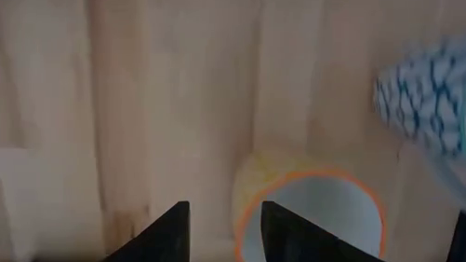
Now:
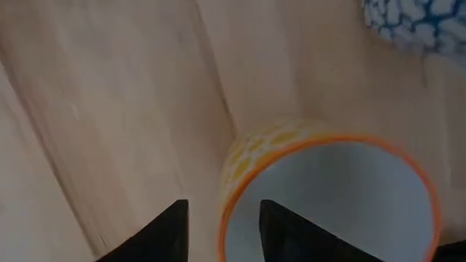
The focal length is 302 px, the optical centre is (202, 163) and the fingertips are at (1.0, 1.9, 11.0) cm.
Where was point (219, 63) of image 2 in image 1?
[259, 88]
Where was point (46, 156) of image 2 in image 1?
[94, 117]
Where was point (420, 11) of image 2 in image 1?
[411, 110]
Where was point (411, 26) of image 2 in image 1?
[402, 117]
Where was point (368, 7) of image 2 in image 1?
[378, 92]
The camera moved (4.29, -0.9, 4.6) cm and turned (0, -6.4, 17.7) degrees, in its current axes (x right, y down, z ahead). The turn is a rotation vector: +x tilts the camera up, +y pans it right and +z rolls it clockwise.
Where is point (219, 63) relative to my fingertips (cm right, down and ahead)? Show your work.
In image 1: (259, 88)
Lens distortion: small
Corrected for the turn = (259, 88) rotated by (0, 6.4, -17.7) degrees = (268, 67)
Disparity in x = 268 - 219 = 49 px
Pixels from centre = 268 - 202 = 66 px
Depth = (focal length × move right - pixels from centre × move ahead) / disparity = (302 × 4.29 - 66 × 4.6) / 49 = (1295.58 - 303.6) / 49 = 991.98 / 49 = 20.2 cm
Right of the camera = (x - centre x) × depth / focal length = (219 - 202) × 20.2 / 302 = 1.1 cm
Down from the camera = (y - centre y) × depth / focal length = (63 - 163) × 20.2 / 302 = -6.7 cm
From the fingertips = (right, down, depth) - fingertips = (1.1, -6.7, 20.2) - (1.0, 1.9, 11.0) = (0.1, -8.6, 9.2) cm
Would closing now pinch that exact spot? no
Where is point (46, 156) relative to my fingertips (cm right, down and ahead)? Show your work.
In image 1: (94, 117)
Lens distortion: small
Corrected for the turn = (94, 117) rotated by (0, 6.4, -17.7) degrees = (122, 147)
Disparity in x = 122 - 46 = 76 px
Pixels from centre = 122 - 202 = -80 px
Depth = (focal length × move right - pixels from centre × move ahead) / disparity = (302 × 4.29 - (-80) × 4.6) / 76 = (1295.58 - (-368)) / 76 = 1663.58 / 76 = 21.9 cm
Right of the camera ≈ -11.4 cm
Down from the camera ≈ -0.6 cm
From the fingertips = (right, down, depth) - fingertips = (-11.4, -0.6, 21.9) - (1.0, 1.9, 11.0) = (-12.4, -2.5, 10.9) cm
Would closing now pinch that exact spot? no
